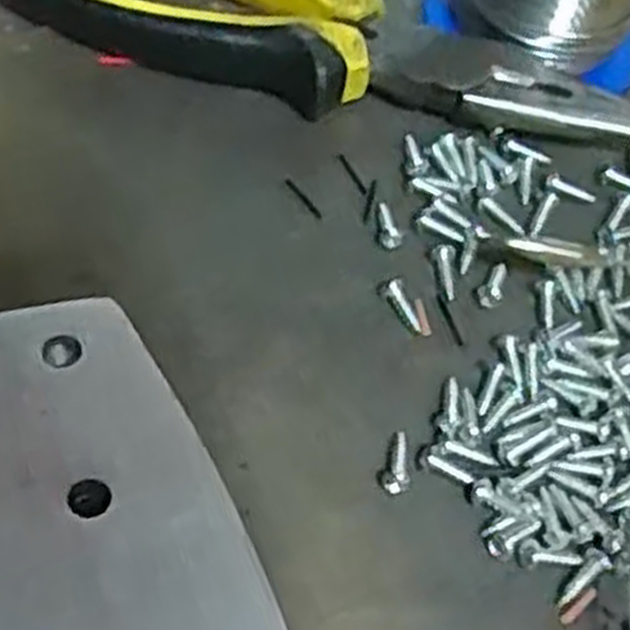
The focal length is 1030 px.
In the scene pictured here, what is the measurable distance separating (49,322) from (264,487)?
0.190 ft

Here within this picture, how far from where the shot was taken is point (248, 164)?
0.880ft

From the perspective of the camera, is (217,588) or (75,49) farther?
(75,49)

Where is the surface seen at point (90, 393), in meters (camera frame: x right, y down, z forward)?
(-0.046, 0.016, 0.207)

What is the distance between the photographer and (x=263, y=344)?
0.241 metres

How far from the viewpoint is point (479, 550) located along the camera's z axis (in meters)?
0.218

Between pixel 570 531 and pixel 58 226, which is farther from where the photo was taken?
pixel 58 226

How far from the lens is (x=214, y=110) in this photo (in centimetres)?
27.6

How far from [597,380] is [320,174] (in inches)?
3.44

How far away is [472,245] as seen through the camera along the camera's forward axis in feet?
0.851

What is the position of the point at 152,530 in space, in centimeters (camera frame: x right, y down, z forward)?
(-3.0, 4.0, 19.2)

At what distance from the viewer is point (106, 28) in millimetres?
275

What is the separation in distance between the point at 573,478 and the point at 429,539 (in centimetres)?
3.6

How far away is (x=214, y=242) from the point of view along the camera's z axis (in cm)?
25.5

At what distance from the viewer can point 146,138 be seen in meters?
0.270

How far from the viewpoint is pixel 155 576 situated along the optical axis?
18.6cm

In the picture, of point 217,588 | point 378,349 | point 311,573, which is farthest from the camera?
point 378,349

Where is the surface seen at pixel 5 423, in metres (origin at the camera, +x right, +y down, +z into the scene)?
(-0.061, 0.021, 0.202)

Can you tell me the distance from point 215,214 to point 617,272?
0.332 ft

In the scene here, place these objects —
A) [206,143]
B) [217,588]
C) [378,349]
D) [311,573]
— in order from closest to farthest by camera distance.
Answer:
1. [217,588]
2. [311,573]
3. [378,349]
4. [206,143]

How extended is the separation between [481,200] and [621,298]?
43 mm

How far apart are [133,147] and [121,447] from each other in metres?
0.099

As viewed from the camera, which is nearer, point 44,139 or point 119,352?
point 119,352
